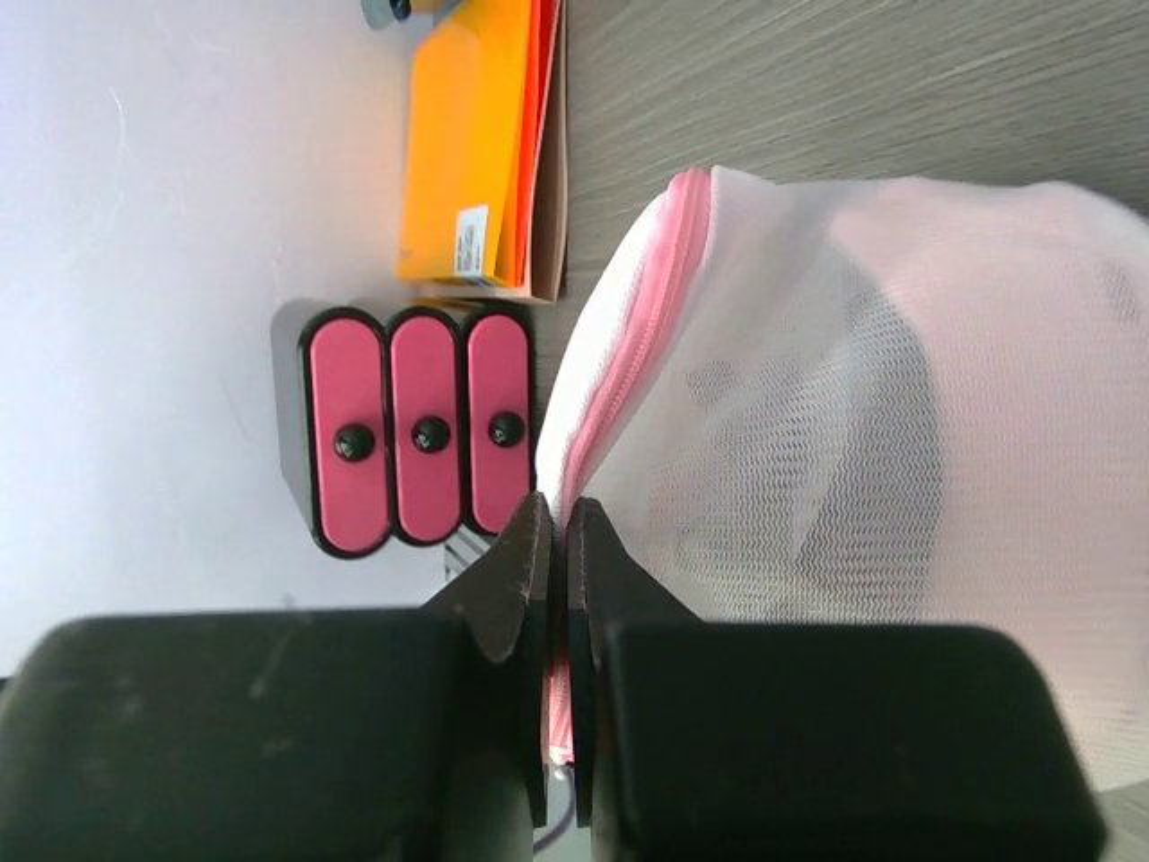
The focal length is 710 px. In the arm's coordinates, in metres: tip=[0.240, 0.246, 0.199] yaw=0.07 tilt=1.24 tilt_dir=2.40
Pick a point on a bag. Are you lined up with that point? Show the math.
Bag: pixel (848, 403)
Going straight down, the gripper lands at: (753, 493)
Error right in the picture ~ 0.004 m
Error up in the picture ~ 0.022 m
Picture right, in the arm's axes = (cos(yaw), sin(yaw)) = (cos(0.07), sin(0.07)) = (0.998, 0.070)
Picture up, in the arm's axes = (-sin(yaw), cos(yaw)) = (-0.070, 0.998)
Move = error right * picture right + error up * picture up = 0.004 * (0.998, 0.070) + 0.022 * (-0.070, 0.998) = (0.002, 0.022) m
Goal = tip + move = (0.240, 0.246) + (0.002, 0.022) = (0.242, 0.268) m
Length of the move = sqrt(0.002**2 + 0.022**2) = 0.022 m
Lined up (within 0.02 m)? 0.022 >= 0.02, so no
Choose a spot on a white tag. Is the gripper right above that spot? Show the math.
White tag: pixel (473, 219)
Going straight down, the gripper lands at: (753, 493)
Error right in the picture ~ -0.410 m
Error up in the picture ~ 0.132 m
Picture right, in the arm's axes = (cos(yaw), sin(yaw)) = (cos(0.07), sin(0.07)) = (0.998, 0.070)
Picture up, in the arm's axes = (-sin(yaw), cos(yaw)) = (-0.070, 0.998)
Move = error right * picture right + error up * picture up = -0.410 * (0.998, 0.070) + 0.132 * (-0.070, 0.998) = (-0.418, 0.103) m
Goal = tip + move = (0.240, 0.246) + (-0.418, 0.103) = (-0.178, 0.349) m
Length of the move = sqrt((-0.418)**2 + 0.103**2) = 0.431 m
Lined up (within 0.02 m)? 0.431 >= 0.02, so no
